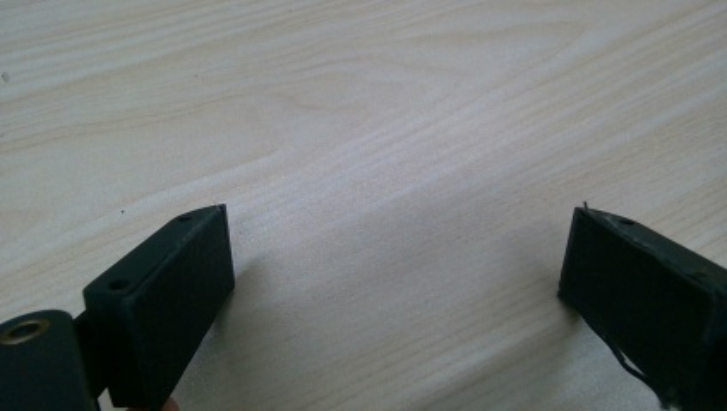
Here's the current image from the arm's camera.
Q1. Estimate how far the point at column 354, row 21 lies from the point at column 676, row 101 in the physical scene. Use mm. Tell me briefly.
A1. Somewhere around 121 mm.

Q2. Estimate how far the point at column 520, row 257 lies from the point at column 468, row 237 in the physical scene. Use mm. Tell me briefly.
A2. Somewhere around 15 mm.

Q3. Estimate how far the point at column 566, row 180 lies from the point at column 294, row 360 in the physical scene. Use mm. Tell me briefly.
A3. Somewhere around 96 mm.

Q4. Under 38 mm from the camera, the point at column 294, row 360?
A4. no

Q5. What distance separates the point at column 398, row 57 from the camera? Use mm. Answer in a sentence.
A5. The point at column 398, row 57 sits about 139 mm away.

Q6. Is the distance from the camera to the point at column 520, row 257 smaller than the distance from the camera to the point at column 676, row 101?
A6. yes

